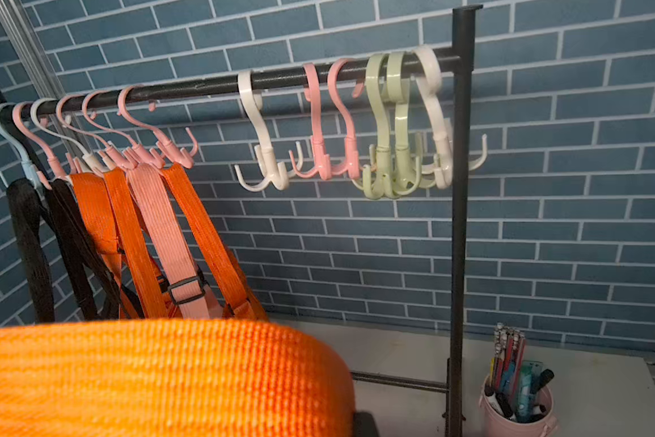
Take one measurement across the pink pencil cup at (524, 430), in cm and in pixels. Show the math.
Actual span ≈ 10.2 cm
Edge pixels: (484, 435), (557, 426)
Span in the image = √((557 - 484)² + (435 - 426)²) = 74 px
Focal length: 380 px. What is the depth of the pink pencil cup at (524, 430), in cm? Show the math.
Distance = focal length × actual span / span in the image = 380 × 10.2 / 74 = 52.4 cm
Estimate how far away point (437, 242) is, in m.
0.758
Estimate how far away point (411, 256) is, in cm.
79.1
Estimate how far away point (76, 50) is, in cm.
76.8
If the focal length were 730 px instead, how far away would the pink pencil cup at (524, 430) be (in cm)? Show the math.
Distance = focal length × actual span / span in the image = 730 × 10.2 / 74 = 100.6 cm
